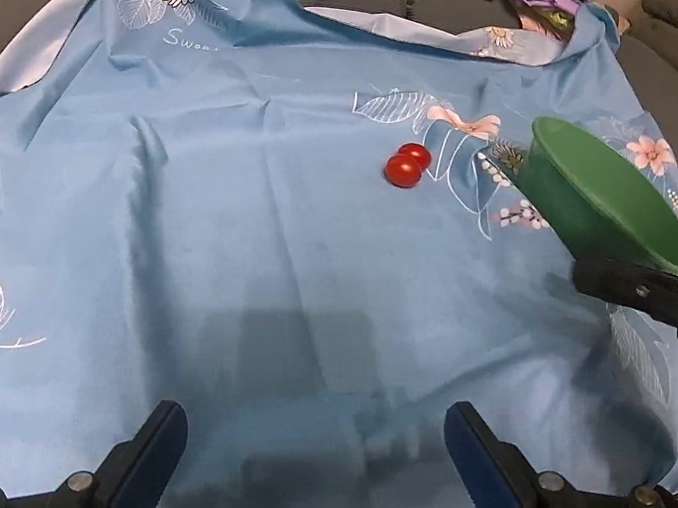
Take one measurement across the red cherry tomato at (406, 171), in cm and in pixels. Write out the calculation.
Physical size ≈ 3.0 cm
Edges: (385, 164), (421, 176)
Size in pixels = √((421 - 385)² + (176 - 164)²) = 38 px
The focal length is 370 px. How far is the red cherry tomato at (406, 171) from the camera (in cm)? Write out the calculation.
Depth = focal length × physical size / size in pixels = 370 × 3.0 / 38 = 29.2 cm
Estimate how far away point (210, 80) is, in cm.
29.2
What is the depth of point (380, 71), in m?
0.428
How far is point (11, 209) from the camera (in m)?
0.199
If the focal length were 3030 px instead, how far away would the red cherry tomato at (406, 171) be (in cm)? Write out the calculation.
Depth = focal length × physical size / size in pixels = 3030 × 3.0 / 38 = 239.2 cm
